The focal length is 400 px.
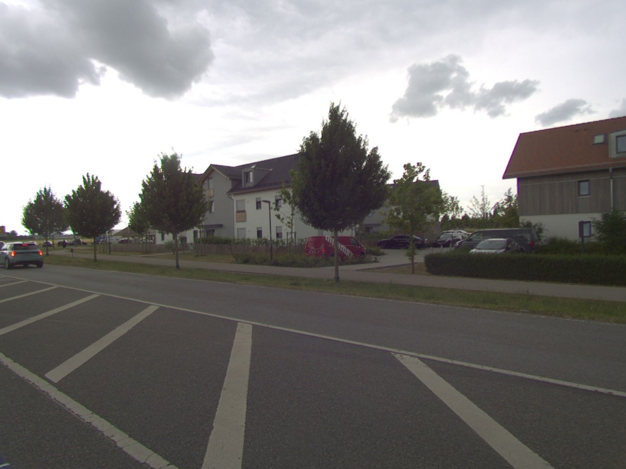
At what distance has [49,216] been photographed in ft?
124

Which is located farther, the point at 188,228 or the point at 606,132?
the point at 606,132

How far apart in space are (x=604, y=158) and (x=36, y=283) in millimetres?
34086

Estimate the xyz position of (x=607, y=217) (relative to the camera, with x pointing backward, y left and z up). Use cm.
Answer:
(-2667, -1853, 107)

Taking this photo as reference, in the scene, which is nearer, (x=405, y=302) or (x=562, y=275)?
(x=405, y=302)

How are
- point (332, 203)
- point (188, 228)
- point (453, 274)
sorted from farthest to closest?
point (188, 228) > point (453, 274) > point (332, 203)

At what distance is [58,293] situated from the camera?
36.4ft

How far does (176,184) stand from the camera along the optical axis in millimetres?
22684

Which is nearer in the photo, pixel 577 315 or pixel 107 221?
pixel 577 315

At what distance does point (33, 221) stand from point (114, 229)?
507 inches

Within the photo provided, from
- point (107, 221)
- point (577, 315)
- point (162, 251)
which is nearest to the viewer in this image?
point (577, 315)

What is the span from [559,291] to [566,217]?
750 inches

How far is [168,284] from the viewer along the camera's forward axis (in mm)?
13349

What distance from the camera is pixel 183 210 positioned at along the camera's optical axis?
74.2 feet

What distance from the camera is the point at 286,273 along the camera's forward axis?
21.8 metres

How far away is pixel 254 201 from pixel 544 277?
28.1m

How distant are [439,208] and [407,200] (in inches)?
93.9

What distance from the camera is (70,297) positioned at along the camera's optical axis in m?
10.3

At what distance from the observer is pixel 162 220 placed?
877 inches

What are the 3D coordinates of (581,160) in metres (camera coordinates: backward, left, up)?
(-29.63, -18.88, 5.09)

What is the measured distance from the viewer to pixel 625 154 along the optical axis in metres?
28.0

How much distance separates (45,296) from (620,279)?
19.2m

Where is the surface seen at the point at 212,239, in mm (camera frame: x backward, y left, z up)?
(-41513, 10594, -454)
